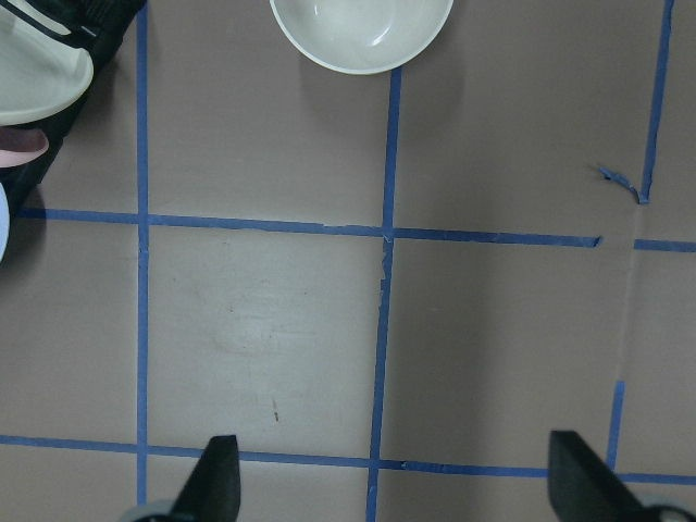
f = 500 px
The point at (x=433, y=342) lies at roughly 19.8 inches from the camera.
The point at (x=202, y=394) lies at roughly 20.3 inches from the camera.
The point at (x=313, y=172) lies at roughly 19.0 inches from the camera.
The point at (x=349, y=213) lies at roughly 19.2 inches from the camera.
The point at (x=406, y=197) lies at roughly 19.1 inches from the camera.
